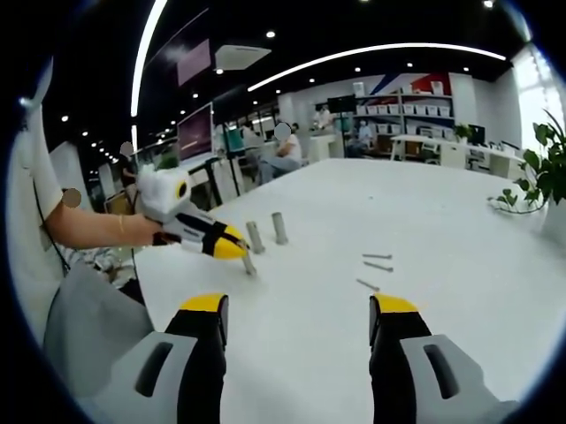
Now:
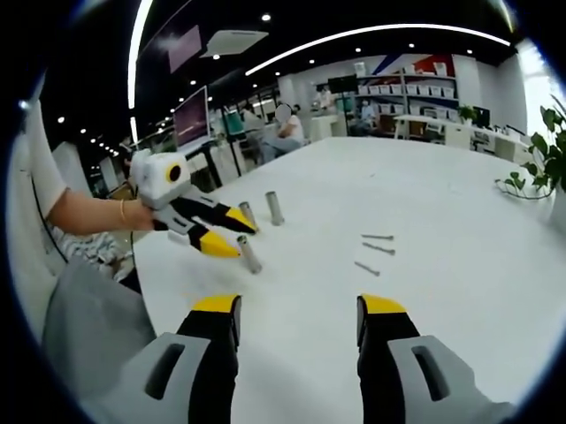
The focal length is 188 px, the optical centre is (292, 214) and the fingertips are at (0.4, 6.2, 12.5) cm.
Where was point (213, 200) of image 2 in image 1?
[212, 218]
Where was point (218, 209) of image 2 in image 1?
[217, 227]
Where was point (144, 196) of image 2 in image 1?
[153, 209]
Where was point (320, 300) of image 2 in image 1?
[323, 315]
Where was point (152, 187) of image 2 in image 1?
[162, 201]
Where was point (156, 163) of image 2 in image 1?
[167, 179]
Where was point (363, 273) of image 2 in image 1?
[363, 288]
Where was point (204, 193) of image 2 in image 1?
[203, 211]
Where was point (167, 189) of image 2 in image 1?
[174, 204]
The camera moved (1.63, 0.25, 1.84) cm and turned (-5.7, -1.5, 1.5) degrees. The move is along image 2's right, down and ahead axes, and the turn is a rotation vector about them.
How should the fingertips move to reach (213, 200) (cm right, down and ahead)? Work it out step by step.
Match in image 1: (212, 218)
Lens distortion: too large to triangulate
Depth ≈ 26.0 cm
Right of the camera ≈ -11.7 cm
Down from the camera ≈ -2.1 cm
From the fingertips = (right, down, depth) − fingertips = (-11.7, -2.1, 26.0) − (0.4, 6.2, 12.5) = (-12.1, -8.3, 13.5) cm
Would closing now pinch that exact spot? no
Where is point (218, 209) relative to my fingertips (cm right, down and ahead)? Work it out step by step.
Match in image 1: (217, 227)
Lens distortion: small
Without the rotation = (217, 227) rotated by (5.7, 1.5, -1.5) degrees = (223, 210)
Shift in x = 223 − 218 = 5 px, too small to triangulate
Depth ≈ 24.9 cm
Right of the camera ≈ -10.4 cm
Down from the camera ≈ -0.7 cm
From the fingertips = (right, down, depth) − fingertips = (-10.4, -0.7, 24.9) − (0.4, 6.2, 12.5) = (-10.8, -6.9, 12.4) cm
Would closing now pinch that exact spot? no
